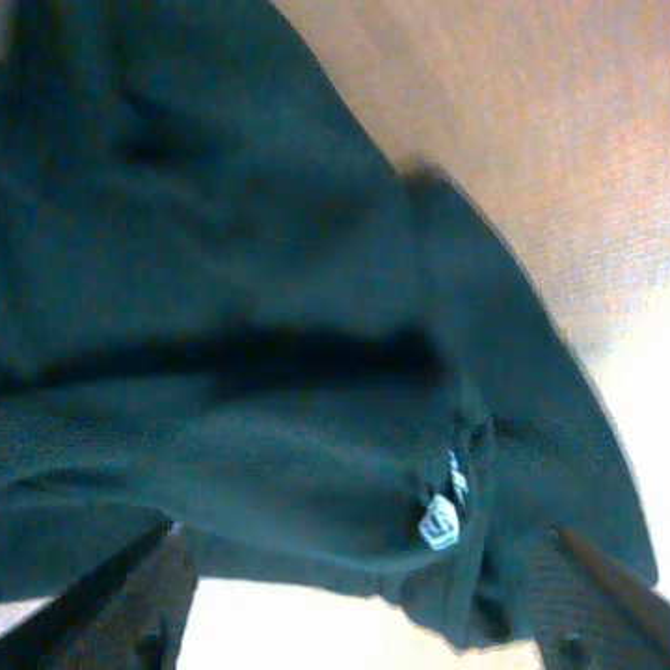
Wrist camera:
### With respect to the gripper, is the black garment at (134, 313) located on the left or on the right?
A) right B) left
B

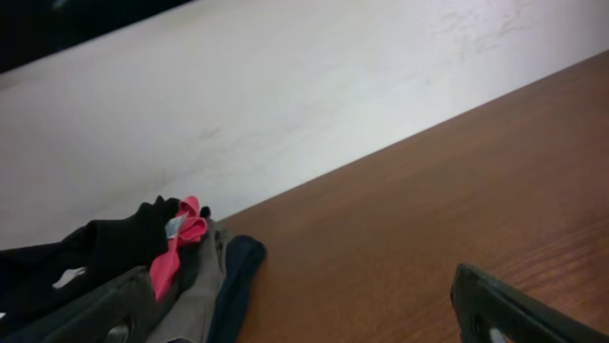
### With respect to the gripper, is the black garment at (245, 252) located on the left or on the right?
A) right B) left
B

